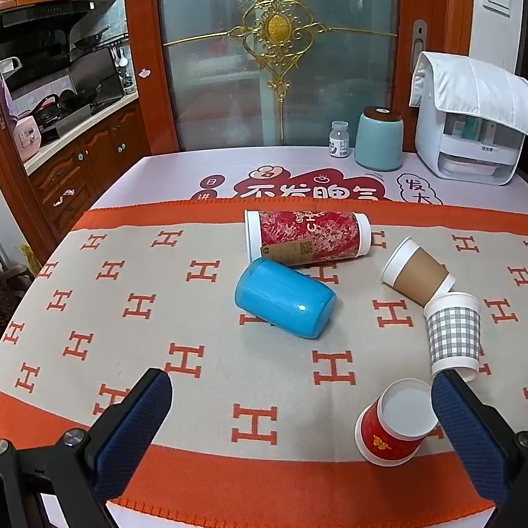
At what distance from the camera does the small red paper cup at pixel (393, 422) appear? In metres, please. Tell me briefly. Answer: The small red paper cup at pixel (393, 422) is at a depth of 0.223 metres.
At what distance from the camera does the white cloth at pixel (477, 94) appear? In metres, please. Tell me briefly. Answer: The white cloth at pixel (477, 94) is at a depth of 0.481 metres.
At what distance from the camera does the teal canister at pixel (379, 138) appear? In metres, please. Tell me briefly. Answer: The teal canister at pixel (379, 138) is at a depth of 0.617 metres.
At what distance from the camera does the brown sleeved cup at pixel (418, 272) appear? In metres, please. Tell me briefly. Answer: The brown sleeved cup at pixel (418, 272) is at a depth of 0.368 metres.
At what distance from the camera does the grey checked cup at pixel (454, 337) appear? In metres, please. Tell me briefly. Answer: The grey checked cup at pixel (454, 337) is at a depth of 0.296 metres.
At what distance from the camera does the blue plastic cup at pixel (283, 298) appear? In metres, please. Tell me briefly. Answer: The blue plastic cup at pixel (283, 298) is at a depth of 0.344 metres.
